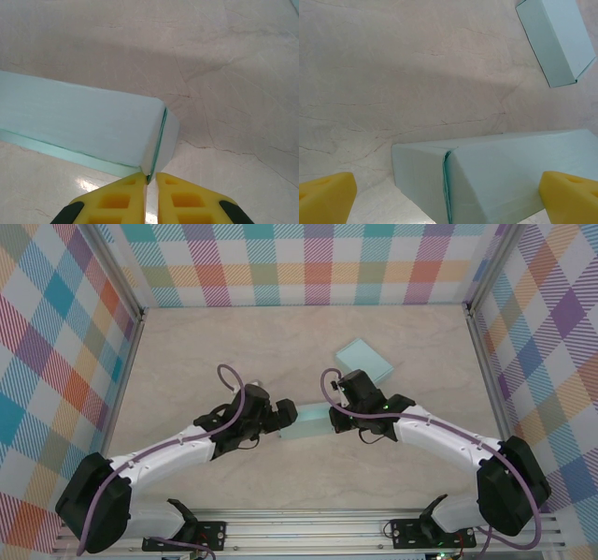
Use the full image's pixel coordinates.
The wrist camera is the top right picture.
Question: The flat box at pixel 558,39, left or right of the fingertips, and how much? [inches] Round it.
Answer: 7 inches to the right

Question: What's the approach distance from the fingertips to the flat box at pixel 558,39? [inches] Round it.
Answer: 9 inches

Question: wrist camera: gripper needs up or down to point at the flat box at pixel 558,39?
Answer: Up

